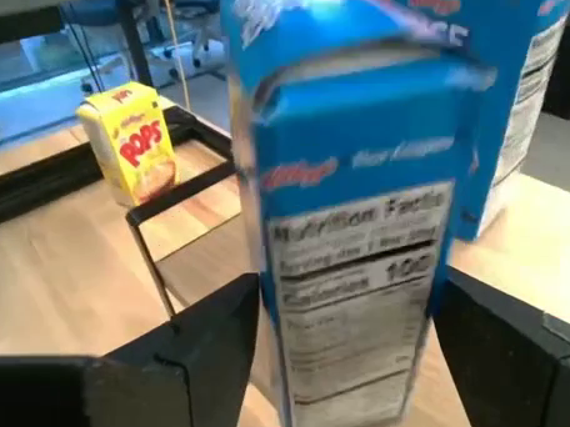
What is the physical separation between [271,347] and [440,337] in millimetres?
42

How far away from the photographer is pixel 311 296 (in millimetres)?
84

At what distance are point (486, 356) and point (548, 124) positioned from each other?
2.638 m

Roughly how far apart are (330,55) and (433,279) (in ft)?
0.177

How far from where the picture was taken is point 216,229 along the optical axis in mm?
222

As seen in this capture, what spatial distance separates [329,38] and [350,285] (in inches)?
1.90

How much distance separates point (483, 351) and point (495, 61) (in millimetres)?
114

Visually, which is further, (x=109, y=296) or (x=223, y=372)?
(x=109, y=296)

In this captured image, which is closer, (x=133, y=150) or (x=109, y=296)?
(x=109, y=296)

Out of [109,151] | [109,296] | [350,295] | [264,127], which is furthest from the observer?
[109,151]

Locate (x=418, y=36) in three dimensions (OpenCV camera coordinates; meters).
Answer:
(0.023, -0.030, 0.067)

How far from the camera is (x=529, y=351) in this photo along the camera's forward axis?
6.2 cm

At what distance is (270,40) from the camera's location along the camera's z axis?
0.228 ft

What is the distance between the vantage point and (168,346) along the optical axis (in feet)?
0.208

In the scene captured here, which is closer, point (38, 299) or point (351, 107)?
point (351, 107)

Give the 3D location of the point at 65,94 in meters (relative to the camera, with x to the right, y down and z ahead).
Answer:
(-1.530, -0.836, 2.912)

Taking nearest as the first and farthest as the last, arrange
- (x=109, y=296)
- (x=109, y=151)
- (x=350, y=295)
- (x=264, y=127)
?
(x=264, y=127) → (x=350, y=295) → (x=109, y=296) → (x=109, y=151)

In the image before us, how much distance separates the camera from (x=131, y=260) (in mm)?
422

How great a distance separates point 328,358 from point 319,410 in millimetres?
25

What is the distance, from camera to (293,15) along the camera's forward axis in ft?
0.240

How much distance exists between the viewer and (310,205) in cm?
7.1

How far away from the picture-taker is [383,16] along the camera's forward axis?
0.071 m

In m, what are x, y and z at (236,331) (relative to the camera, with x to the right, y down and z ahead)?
(-0.009, 0.023, 0.081)
